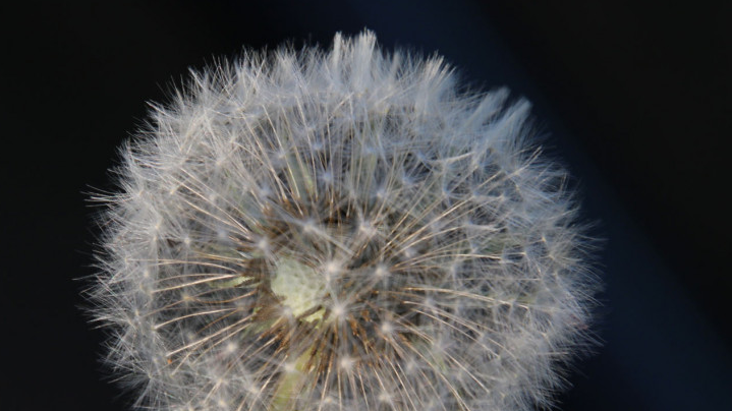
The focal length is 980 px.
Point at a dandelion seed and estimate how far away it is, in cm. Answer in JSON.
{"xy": [340, 276], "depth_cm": 7.8}
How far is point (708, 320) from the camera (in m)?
0.101
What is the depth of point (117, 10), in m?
0.101
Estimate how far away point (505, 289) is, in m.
0.082
